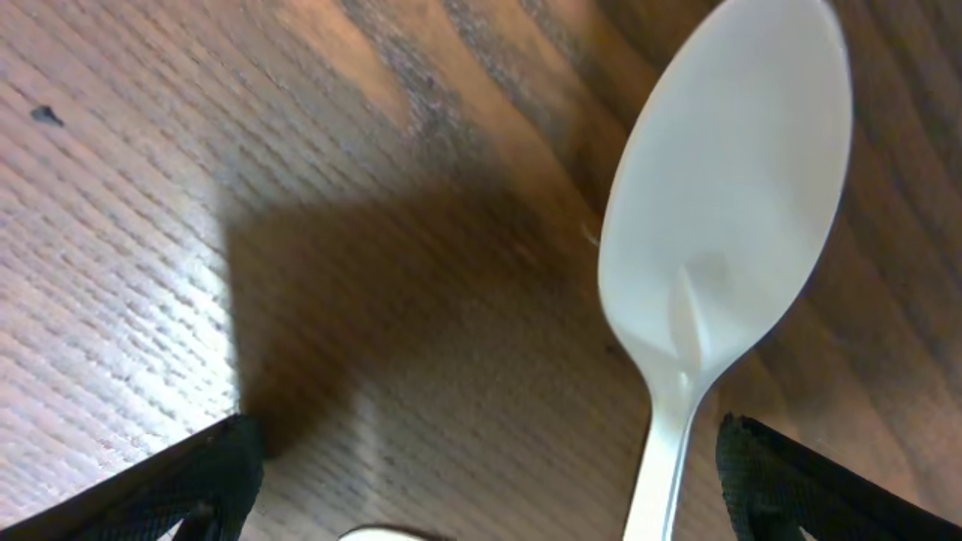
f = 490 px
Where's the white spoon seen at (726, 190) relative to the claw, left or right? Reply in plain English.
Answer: Compared with the jaws, the white spoon seen at (726, 190) is off to the right.
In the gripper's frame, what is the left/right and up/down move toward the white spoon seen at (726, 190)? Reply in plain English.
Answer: Aligning the claw with the white spoon seen at (726, 190) in the end effector's frame takes 0.040m to the right and 0.049m up.
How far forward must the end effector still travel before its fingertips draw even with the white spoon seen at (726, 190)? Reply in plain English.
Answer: Moving straight along its axis, the tool tip reaches the level of the white spoon seen at (726, 190) after 0.006m.
